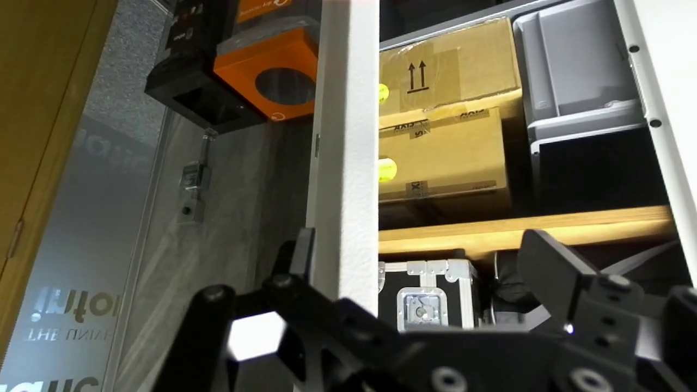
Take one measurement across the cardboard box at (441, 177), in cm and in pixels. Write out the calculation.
Real span ≈ 22.1 cm
Endpoints: (435, 121), (446, 215)
Span in the image = √((446 - 435)² + (215 - 121)²) = 95 px
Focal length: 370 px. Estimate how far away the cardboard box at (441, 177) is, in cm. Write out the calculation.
Distance = focal length · real span / span in the image = 370 · 22.1 / 95 = 86.1 cm
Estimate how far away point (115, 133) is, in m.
1.505
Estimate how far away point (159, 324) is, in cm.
133.1
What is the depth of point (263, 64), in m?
1.117
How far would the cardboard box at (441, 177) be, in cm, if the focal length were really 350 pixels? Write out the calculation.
Distance = focal length · real span / span in the image = 350 · 22.1 / 95 = 81.4 cm
